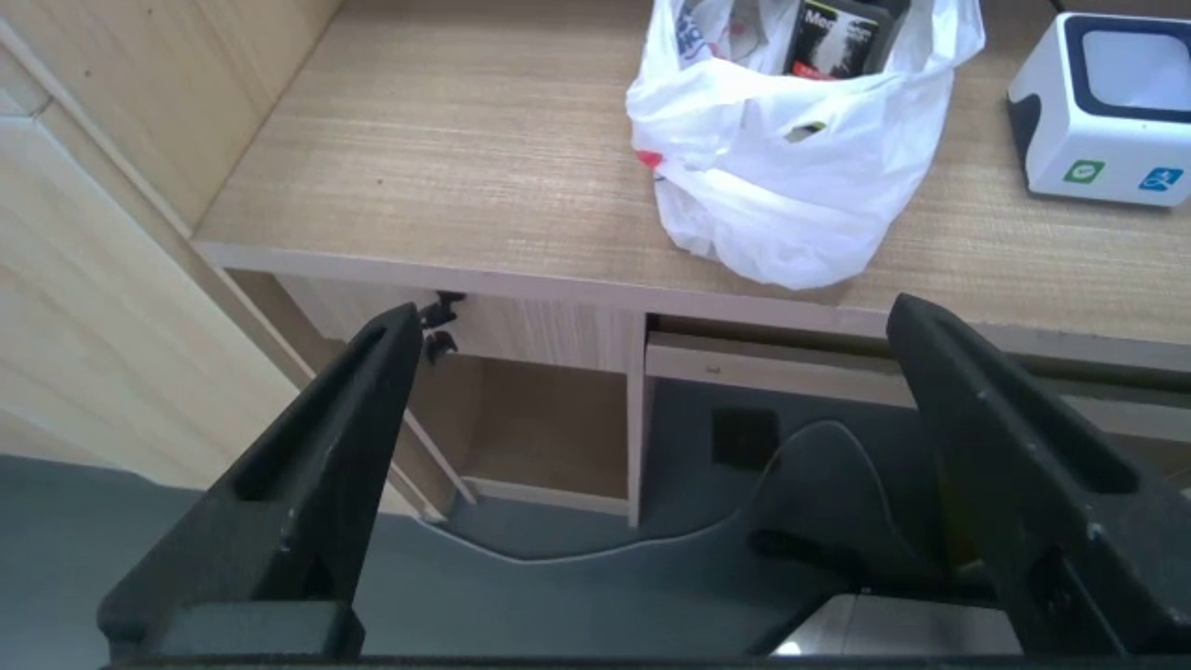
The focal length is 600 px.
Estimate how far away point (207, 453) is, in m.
0.75
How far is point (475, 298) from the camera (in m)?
0.41
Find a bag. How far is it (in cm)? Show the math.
Pixel: (784, 196)
Edges: (633, 145), (936, 145)
Size in the image = 936 − 633 = 303 px
Physical size ≈ 16.3 cm
Distance from the camera = focal length × physical size ÷ size in the image = 600 × 16.3 ÷ 303 = 32.3 cm
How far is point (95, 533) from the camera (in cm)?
100.8
